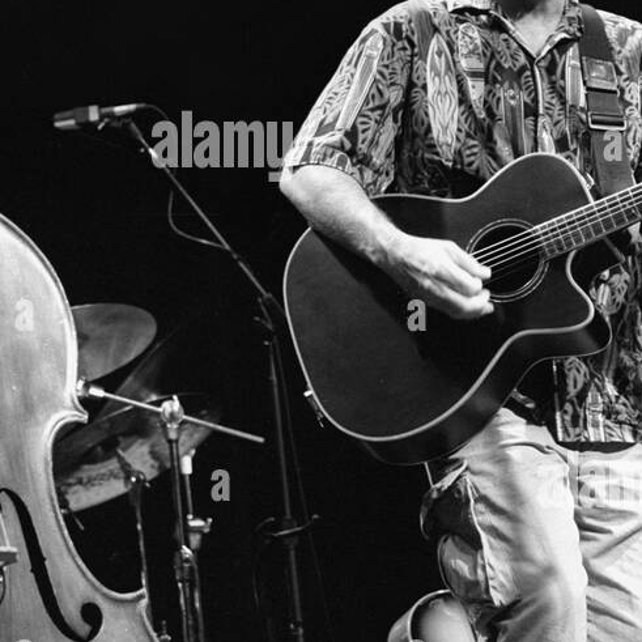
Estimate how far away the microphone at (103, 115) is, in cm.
318.4
